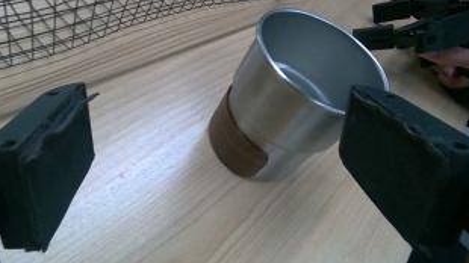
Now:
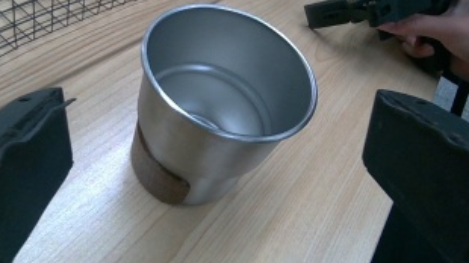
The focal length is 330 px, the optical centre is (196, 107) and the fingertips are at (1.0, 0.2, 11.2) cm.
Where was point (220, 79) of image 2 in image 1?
[294, 77]
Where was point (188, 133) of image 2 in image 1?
[285, 99]
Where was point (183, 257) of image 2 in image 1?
[253, 222]
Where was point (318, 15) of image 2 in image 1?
[366, 39]
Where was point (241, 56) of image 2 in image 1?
[316, 58]
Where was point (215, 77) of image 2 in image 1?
[290, 75]
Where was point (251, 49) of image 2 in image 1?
[327, 52]
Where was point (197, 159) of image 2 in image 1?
[284, 127]
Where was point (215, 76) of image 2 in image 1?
[290, 74]
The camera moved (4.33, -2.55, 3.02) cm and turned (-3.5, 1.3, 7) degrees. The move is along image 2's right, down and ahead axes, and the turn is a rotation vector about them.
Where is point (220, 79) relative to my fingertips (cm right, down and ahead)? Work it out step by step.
Match in image 1: (294, 77)
Lens distortion: small
Corrected for the turn = (294, 77) rotated by (3.5, -1.3, -7) degrees = (281, 46)
Parallax in x = 281 - 220 = 61 px
Pixels from centre = 281 - 196 = 85 px
Depth = (focal length * move right - pixels from centre * move ahead) / parallax = (330 * 4.33 - 85 * 3.02) / 61 = (1428.9 - 256.7) / 61 = 1172.2 / 61 = 19.2 cm
Right of the camera = (x - centre x) * depth / focal length = (220 - 196) * 19.2 / 330 = 1.4 cm
Down from the camera = (y - centre y) * depth / focal length = (79 - 107) * 19.2 / 330 = -1.6 cm
Offset = (right, down, depth) - fingertips = (1.4, -1.6, 19.2) - (1.0, 0.2, 11.2) = (0.4, -1.8, 8.0) cm
Is that point where the fingertips would close? no
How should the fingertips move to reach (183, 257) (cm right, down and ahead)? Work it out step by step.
Match in image 1: (253, 222)
Lens distortion: small
Corrected for the turn = (253, 222) rotated by (3.5, -1.3, -7) degrees = (256, 192)
Parallax in x = 256 - 183 = 73 px
Pixels from centre = 256 - 196 = 60 px
Depth = (focal length * move right - pixels from centre * move ahead) / parallax = (330 * 4.33 - 60 * 3.02) / 73 = (1428.9 - 181.2) / 73 = 1247.7 / 73 = 17.1 cm
Right of the camera = (x - centre x) * depth / focal length = (183 - 196) * 17.1 / 330 = -0.7 cm
Down from the camera = (y - centre y) * depth / focal length = (257 - 107) * 17.1 / 330 = 7.8 cm
Offset = (right, down, depth) - fingertips = (-0.7, 7.8, 17.1) - (1.0, 0.2, 11.2) = (-1.7, 7.6, 5.9) cm
Is that point where the fingertips would close? no
